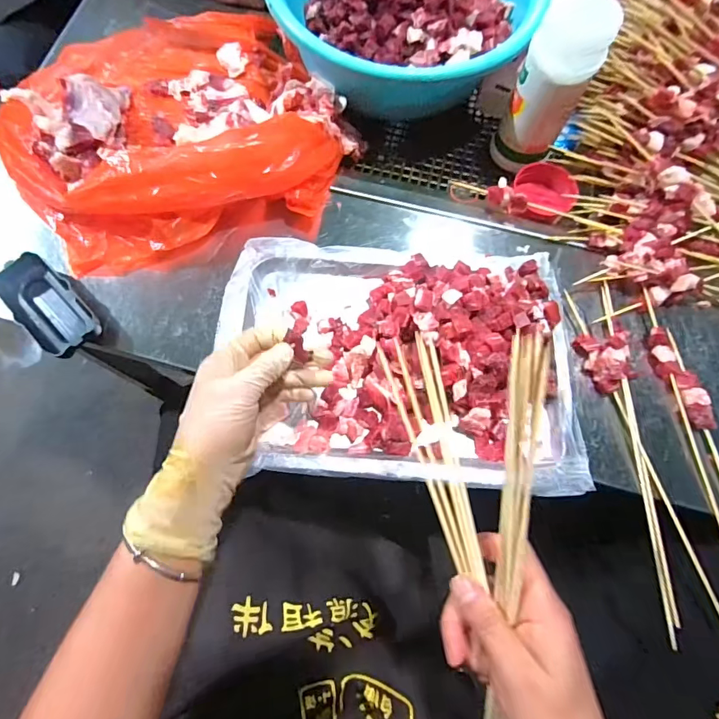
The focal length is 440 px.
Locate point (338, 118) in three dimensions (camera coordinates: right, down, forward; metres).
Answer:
(-0.023, -0.258, 0.461)

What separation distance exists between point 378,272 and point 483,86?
0.259 metres

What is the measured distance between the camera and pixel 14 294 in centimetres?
39.7

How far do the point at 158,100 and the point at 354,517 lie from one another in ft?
1.765

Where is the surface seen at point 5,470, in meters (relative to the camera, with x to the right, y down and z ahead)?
(-0.707, 0.219, 0.847)

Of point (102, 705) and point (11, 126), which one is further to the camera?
point (11, 126)

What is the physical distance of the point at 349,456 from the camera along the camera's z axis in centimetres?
37.7

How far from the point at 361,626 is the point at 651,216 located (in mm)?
496

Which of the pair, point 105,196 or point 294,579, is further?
point 294,579

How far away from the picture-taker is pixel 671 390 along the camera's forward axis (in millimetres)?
420

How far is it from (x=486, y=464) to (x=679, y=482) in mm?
167

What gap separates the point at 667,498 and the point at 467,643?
22.6cm

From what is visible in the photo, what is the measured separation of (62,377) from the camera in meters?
0.927

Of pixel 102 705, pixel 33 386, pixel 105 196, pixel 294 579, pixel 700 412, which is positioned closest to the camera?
pixel 102 705

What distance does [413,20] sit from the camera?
453 millimetres

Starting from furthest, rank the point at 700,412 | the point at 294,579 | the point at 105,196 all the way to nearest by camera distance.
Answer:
1. the point at 294,579
2. the point at 700,412
3. the point at 105,196

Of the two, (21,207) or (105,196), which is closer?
(105,196)

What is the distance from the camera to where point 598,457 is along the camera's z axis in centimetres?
40.8

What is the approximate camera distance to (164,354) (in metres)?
0.404

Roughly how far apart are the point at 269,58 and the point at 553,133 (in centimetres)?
32.9

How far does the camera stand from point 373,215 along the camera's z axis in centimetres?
46.3

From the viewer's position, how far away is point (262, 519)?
46.4 centimetres

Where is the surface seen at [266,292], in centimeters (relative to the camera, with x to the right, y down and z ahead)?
(-9.1, -6.5, 41.8)
